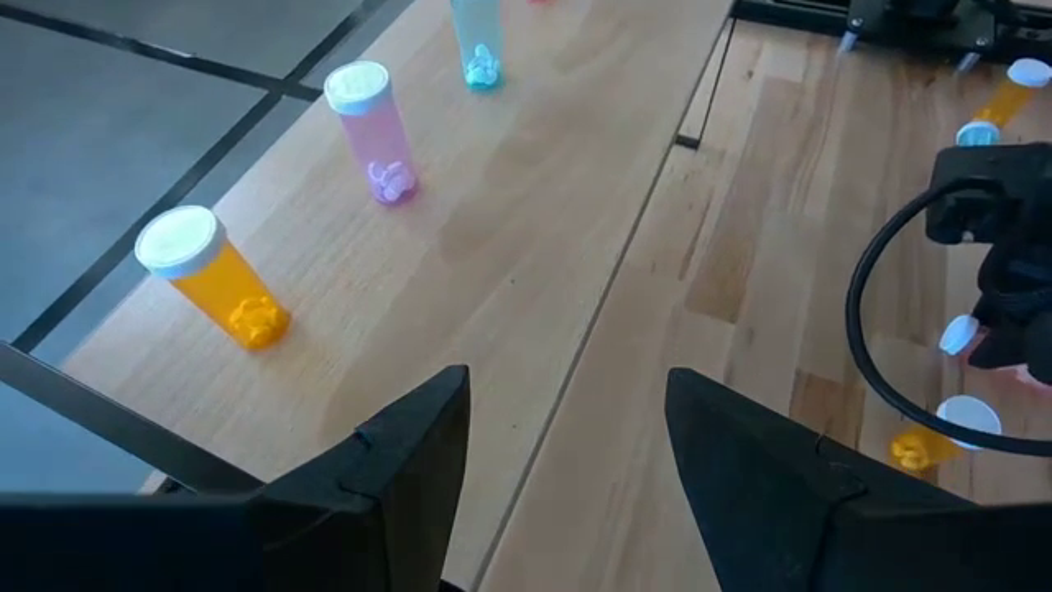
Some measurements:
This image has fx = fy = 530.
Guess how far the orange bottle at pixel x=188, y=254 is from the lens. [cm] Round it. 17
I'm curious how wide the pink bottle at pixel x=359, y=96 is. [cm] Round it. 2
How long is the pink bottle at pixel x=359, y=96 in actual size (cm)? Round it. 6
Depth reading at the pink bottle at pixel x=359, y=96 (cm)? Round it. 21
